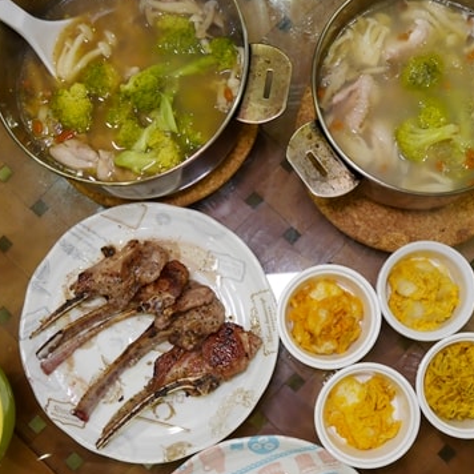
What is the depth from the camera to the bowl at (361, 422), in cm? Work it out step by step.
Opposite edges: (314, 417), (421, 417)
Real size parallel to the image plane ≈ 8.8 cm
Size in pixels = 421 - 314 = 107 px
Focal length ≈ 610 px
Depth = focal length × real size / size in pixels = 610 × 8.8 / 107 = 50.2 cm
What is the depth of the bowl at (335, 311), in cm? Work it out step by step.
Opposite edges: (329, 264), (329, 370)
Real size parallel to the image plane ≈ 8.9 cm
Size in pixels = 370 - 264 = 106 px
Depth = focal length × real size / size in pixels = 610 × 8.9 / 106 = 51.2 cm
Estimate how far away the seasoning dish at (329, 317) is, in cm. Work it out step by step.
Opposite edges: (329, 264), (329, 370)
Real size parallel to the image plane ≈ 8.9 cm
Size in pixels = 370 - 264 = 106 px
Depth = focal length × real size / size in pixels = 610 × 8.9 / 106 = 51.2 cm
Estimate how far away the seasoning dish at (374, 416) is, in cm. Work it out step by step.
Opposite edges: (314, 417), (421, 417)
Real size parallel to the image plane ≈ 8.8 cm
Size in pixels = 421 - 314 = 107 px
Depth = focal length × real size / size in pixels = 610 × 8.8 / 107 = 50.2 cm
